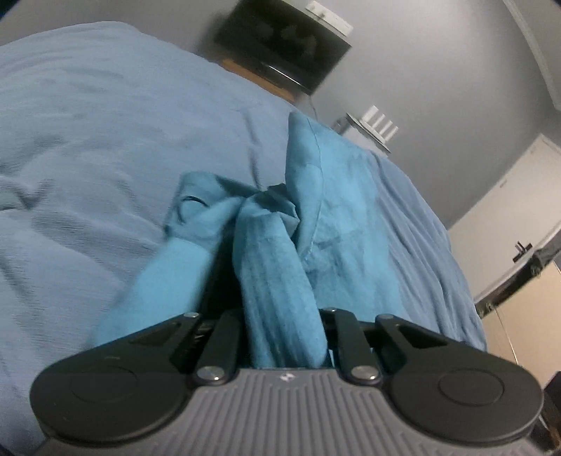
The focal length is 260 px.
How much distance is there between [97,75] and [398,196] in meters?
0.982

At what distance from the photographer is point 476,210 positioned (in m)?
2.478

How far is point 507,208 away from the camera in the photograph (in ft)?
6.978

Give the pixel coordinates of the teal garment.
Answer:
[336, 218]

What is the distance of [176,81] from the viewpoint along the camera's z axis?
1.619 feet

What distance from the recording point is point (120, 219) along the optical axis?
219 mm

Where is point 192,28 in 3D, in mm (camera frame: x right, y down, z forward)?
(-716, -1512, 1370)

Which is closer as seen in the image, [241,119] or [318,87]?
[241,119]

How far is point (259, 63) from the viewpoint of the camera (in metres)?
1.508

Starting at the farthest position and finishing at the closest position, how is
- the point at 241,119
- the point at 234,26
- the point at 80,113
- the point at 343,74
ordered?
the point at 343,74, the point at 234,26, the point at 241,119, the point at 80,113

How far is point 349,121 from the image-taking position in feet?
6.003

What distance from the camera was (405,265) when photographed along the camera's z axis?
58.6cm

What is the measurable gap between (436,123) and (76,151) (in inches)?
97.03

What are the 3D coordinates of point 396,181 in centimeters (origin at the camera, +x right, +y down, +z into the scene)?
(42.9, -21.9, 99.7)

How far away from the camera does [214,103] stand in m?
0.536

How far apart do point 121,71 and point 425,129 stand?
228.7 centimetres

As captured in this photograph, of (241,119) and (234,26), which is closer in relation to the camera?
(241,119)

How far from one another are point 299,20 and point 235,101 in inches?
49.47
